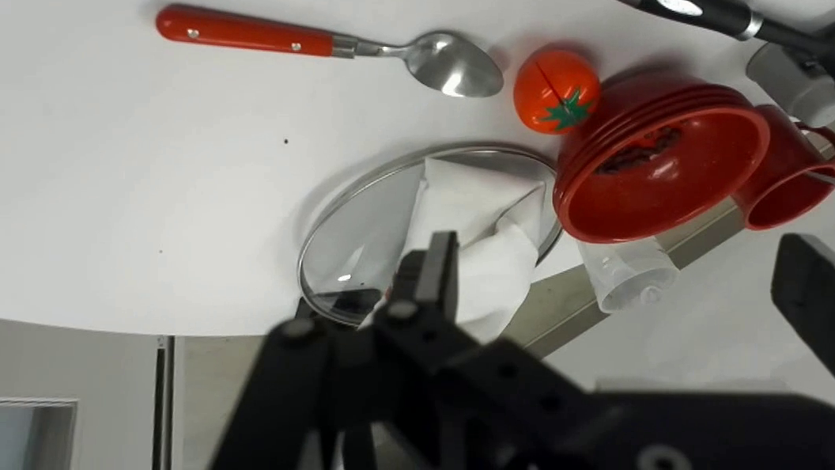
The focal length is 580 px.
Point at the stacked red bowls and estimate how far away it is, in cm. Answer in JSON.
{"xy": [687, 185], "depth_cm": 48.4}
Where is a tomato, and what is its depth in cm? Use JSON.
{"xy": [555, 94], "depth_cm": 37.0}
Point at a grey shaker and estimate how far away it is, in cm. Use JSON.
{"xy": [796, 85], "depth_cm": 43.2}
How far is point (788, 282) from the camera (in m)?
0.153
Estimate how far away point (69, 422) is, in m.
1.378
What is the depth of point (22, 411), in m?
1.340
